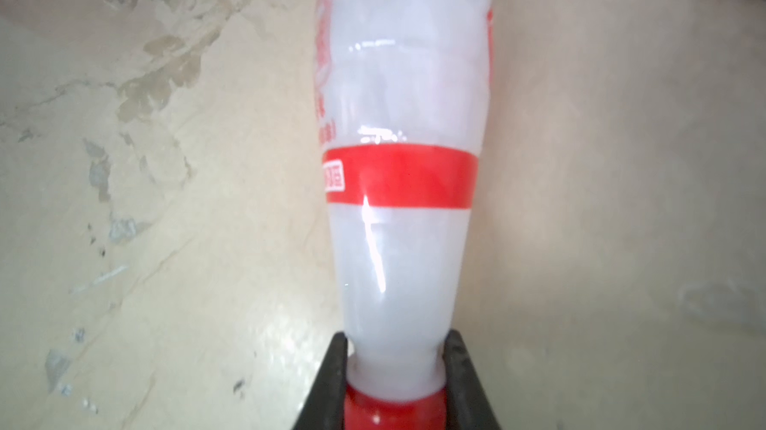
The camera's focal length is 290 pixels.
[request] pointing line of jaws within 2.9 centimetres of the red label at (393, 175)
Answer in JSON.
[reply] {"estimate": false}
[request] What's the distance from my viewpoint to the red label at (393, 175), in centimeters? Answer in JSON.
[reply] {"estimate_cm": 7.8}
